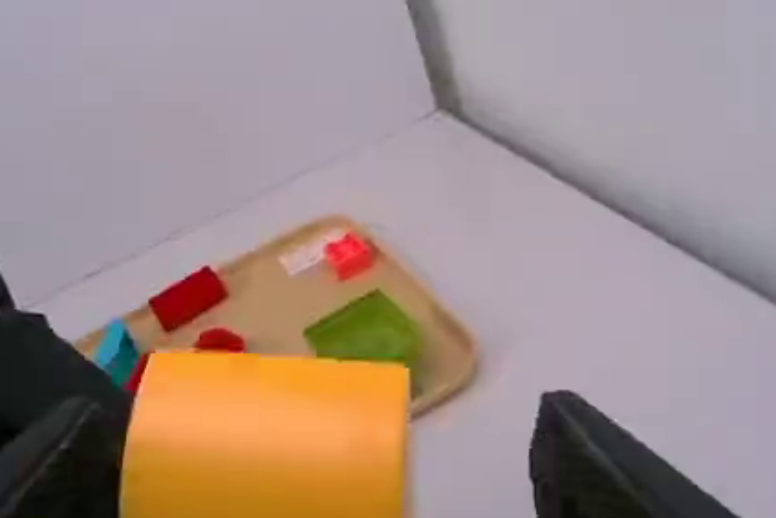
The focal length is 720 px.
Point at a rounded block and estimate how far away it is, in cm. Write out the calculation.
Position in the image: (266, 474)
Opposite edges: (121, 474), (405, 474)
Size in the image = 405 − 121 = 284 px
True size ≈ 3.3 cm
Depth = focal length × true size / size in the image = 720 × 3.3 / 284 = 8.4 cm
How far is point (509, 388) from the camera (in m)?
0.458
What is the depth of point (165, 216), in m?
0.790
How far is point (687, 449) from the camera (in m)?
0.383
